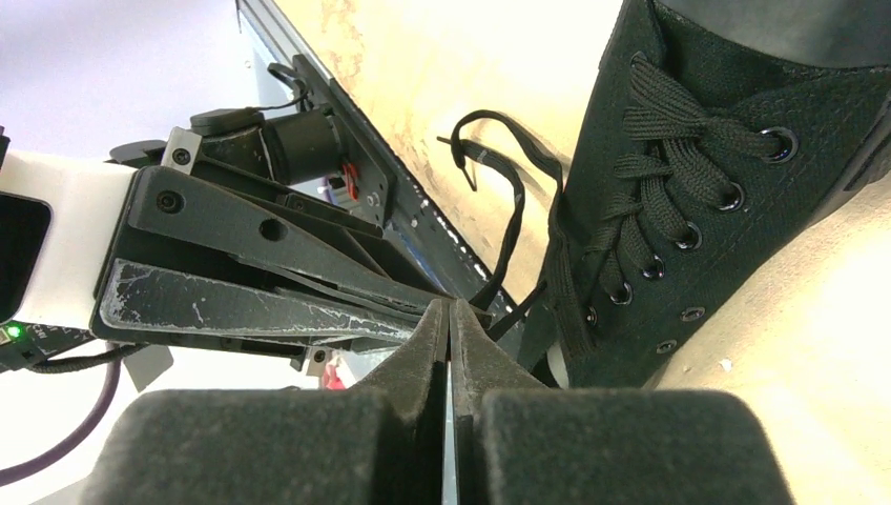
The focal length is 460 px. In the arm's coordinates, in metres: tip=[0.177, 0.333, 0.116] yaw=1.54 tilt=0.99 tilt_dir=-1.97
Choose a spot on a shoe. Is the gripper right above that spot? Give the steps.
Shoe: at (734, 137)
Where the gripper would land: (570, 251)
Error right in the image ≈ 0.045 m
Error up in the image ≈ 0.058 m
Image right, in the arm's axes = (cos(yaw), sin(yaw)) = (cos(1.54), sin(1.54)) = (0.031, 1.000)
Image up, in the arm's axes = (-sin(yaw), cos(yaw)) = (-1.000, 0.031)
Move = error right × image right + error up × image up = 0.045 × (0.031, 1.000) + 0.058 × (-1.000, 0.031) = (-0.057, 0.047) m
Goal = tip + move = (0.177, 0.333) + (-0.057, 0.047) = (0.120, 0.380) m
Length of the move = √((-0.057)² + 0.047²) = 0.074 m
Lined up (within 0.02 m)? 0.074 ≥ 0.02, so no
